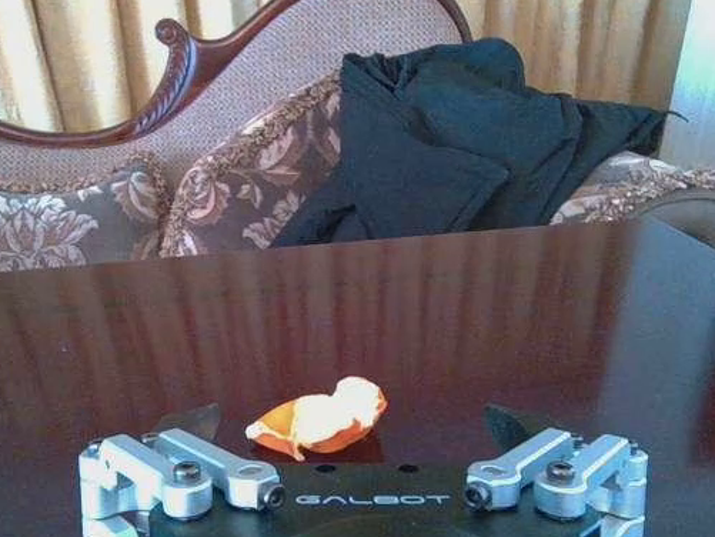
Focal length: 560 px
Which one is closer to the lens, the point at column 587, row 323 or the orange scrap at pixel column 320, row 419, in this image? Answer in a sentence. The orange scrap at pixel column 320, row 419 is the nearer one.
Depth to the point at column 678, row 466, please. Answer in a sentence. It's about 22.0 centimeters away.
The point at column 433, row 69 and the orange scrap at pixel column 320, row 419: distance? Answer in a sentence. My estimate is 88.7 centimeters.
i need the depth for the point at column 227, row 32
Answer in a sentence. It's roughly 181.6 centimeters from the lens.
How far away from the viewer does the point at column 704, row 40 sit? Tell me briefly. Close to 169.2 centimeters.
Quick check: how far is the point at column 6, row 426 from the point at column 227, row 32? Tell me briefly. approx 180.7 centimeters
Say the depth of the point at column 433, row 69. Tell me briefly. Approximately 99.4 centimeters.
